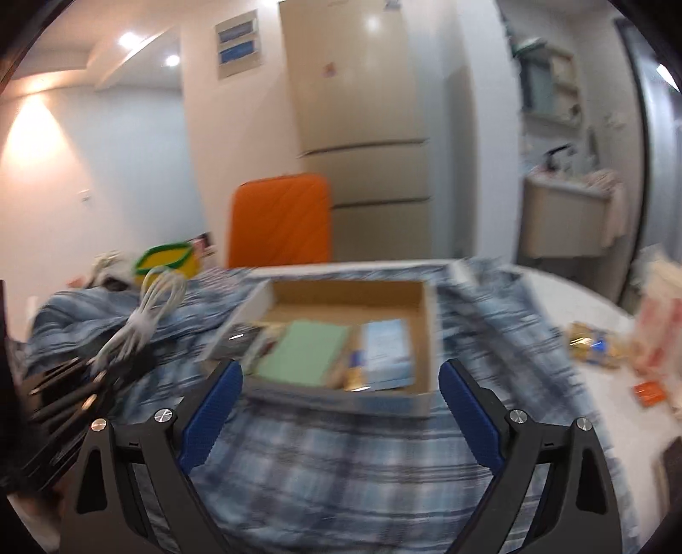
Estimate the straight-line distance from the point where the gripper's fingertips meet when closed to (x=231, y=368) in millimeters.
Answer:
55

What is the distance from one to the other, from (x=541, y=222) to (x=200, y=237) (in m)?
3.21

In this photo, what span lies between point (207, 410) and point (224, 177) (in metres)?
1.80

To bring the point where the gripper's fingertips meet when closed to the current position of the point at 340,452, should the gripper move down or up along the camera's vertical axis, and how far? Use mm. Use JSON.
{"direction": "down", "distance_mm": 102}

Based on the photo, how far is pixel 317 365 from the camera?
0.820ft

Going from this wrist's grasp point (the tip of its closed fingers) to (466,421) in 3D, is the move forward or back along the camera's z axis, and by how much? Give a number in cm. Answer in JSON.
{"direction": "back", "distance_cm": 4.8}

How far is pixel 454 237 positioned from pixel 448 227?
109mm

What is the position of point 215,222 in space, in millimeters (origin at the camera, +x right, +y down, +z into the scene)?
(-910, -474, 1703)

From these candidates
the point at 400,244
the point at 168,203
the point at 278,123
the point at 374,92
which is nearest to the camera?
the point at 374,92

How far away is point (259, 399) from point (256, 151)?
1589 mm

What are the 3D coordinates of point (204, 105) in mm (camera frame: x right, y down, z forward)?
(-914, -1218, 1262)

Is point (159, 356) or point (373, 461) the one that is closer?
point (373, 461)

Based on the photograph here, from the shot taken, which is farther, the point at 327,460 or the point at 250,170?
the point at 250,170

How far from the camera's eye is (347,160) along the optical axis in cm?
96.2

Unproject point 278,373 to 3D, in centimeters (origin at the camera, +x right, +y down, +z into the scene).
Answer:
(-6.2, 8.4, 24.3)

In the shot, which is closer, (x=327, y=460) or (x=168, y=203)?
(x=327, y=460)

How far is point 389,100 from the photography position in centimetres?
81.4

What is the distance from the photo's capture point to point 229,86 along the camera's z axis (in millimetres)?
1192

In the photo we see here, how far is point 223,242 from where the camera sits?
178.6cm

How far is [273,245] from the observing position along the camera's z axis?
0.62 metres

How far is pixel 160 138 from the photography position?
217.3 centimetres

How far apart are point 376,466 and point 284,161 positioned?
1611 mm

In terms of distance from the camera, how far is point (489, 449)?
6.2 centimetres

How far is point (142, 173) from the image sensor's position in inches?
81.74

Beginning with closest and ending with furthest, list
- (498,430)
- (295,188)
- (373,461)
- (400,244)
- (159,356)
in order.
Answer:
(498,430), (373,461), (159,356), (295,188), (400,244)

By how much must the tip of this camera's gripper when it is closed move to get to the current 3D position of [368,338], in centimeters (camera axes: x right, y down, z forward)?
(2.5, 1.2, 12.1)

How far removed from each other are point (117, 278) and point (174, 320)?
0.24 meters
